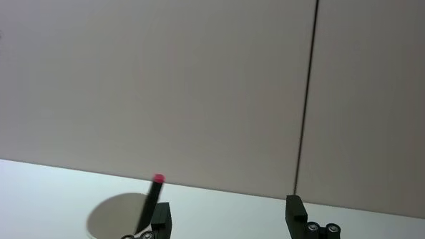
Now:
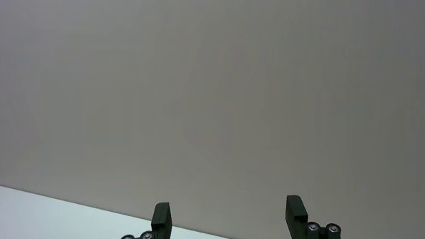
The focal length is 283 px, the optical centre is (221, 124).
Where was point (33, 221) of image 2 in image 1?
out of view
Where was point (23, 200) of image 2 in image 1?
out of view
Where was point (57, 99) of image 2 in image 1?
out of view
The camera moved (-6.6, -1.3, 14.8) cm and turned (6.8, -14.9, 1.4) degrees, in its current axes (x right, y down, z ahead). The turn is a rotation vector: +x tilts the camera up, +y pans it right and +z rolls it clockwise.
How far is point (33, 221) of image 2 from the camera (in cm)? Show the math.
In image 1: out of view, so can't triangulate
Depth by eye: about 53.6 cm
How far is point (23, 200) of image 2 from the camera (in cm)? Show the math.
In image 1: out of view, so can't triangulate
Depth by eye: about 59.7 cm
